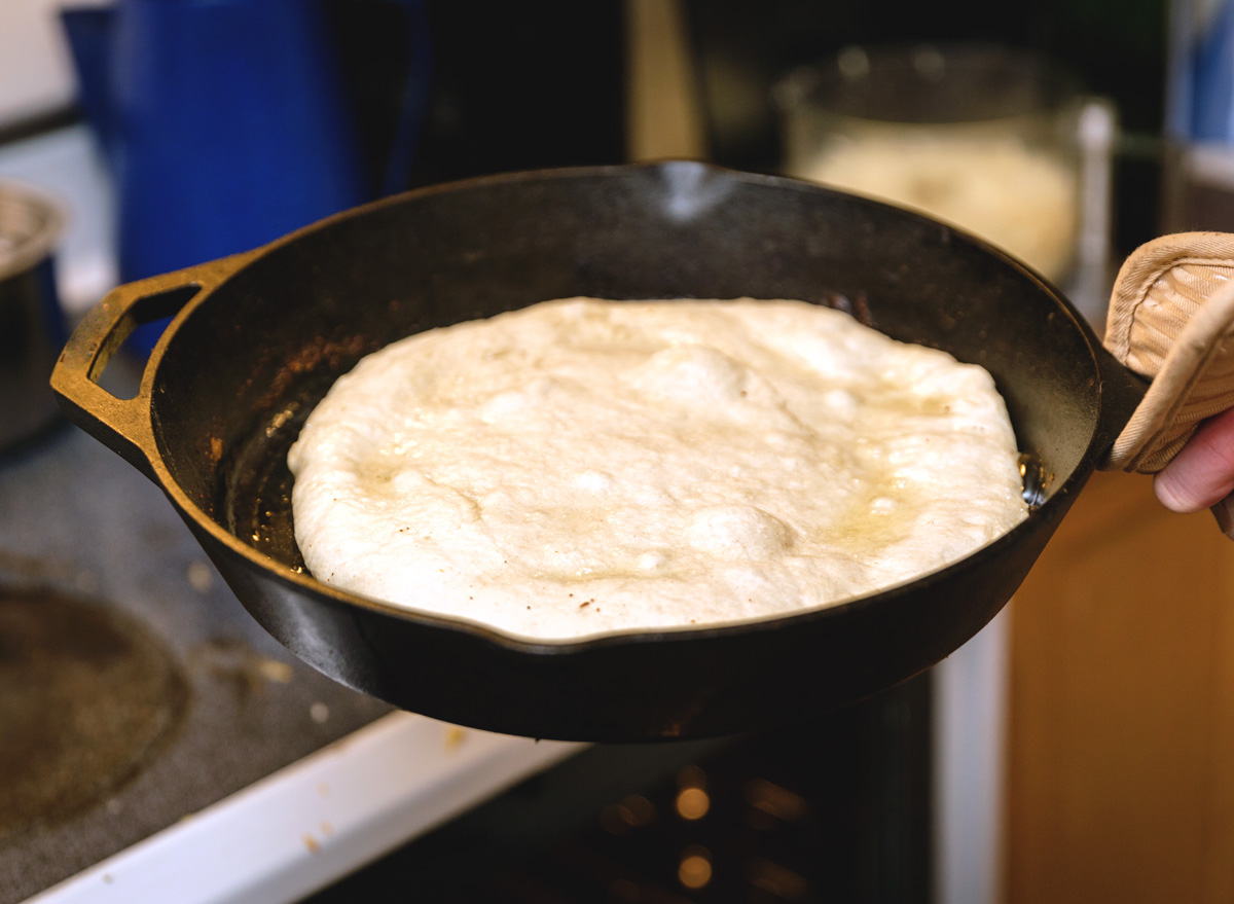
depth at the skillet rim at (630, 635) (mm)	497
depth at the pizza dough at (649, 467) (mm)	633
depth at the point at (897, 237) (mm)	705
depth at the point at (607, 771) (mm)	853
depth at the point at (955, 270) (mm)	689
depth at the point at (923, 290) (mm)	708
